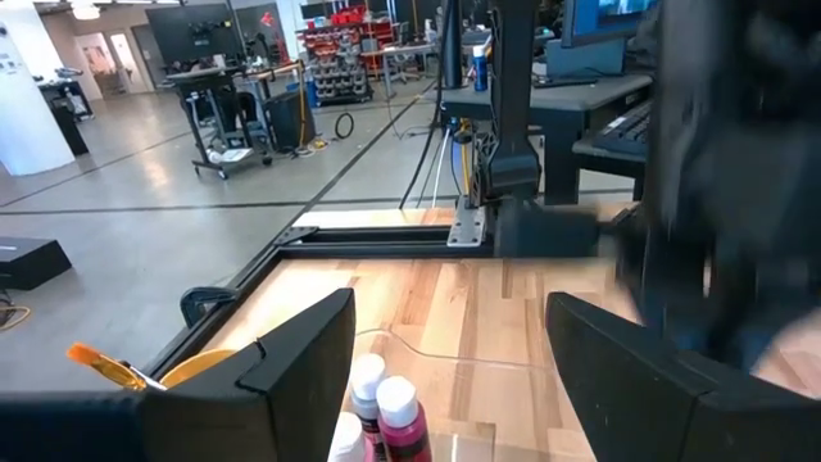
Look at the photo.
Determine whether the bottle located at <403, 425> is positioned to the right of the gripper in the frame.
No.
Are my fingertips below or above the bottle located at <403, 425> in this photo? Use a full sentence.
In the photo, the fingertips are above the bottle located at <403, 425>.
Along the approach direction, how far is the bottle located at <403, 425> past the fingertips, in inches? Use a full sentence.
Projected onto the approach axis, the distance from the fingertips to the bottle located at <403, 425> comes to 4.8 in.
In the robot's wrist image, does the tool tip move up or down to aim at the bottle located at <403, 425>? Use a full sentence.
To line up on the bottle located at <403, 425>, the camera view shows the gripper should go down.
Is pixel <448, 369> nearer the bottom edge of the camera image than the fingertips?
Yes.
